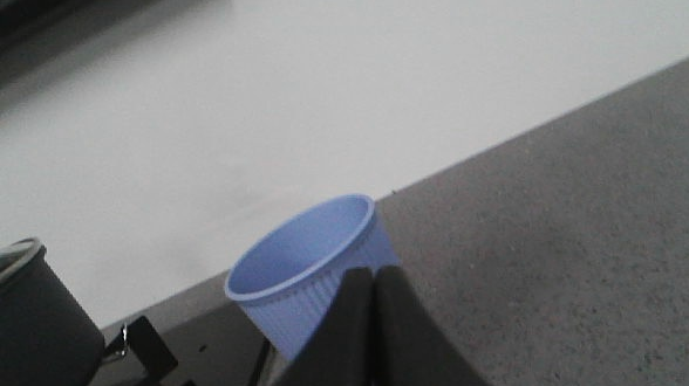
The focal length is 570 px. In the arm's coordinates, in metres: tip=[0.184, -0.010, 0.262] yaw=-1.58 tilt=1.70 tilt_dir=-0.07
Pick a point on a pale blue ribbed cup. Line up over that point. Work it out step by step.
Pale blue ribbed cup: pixel (307, 273)
Going straight down, the gripper lands: below the image
Error right in the image ≈ -0.050 m
Error up in the image ≈ 0.124 m
Image right, in the arm's axes = (cos(yaw), sin(yaw)) = (cos(-1.58), sin(-1.58)) = (-0.009, -1.000)
Image up, in the arm's axes = (-sin(yaw), cos(yaw)) = (1.000, -0.009)
Move = error right × image right + error up × image up = -0.050 × (-0.009, -1.000) + 0.124 × (1.000, -0.009) = (0.124, 0.049) m
New position = tip + move = (0.184, -0.010) + (0.124, 0.049) = (0.308, 0.039) m
Distance to move = √(0.124² + 0.049²) = 0.133 m
Lined up before the move (within 0.02 m)? 0.133 ≥ 0.02, so no
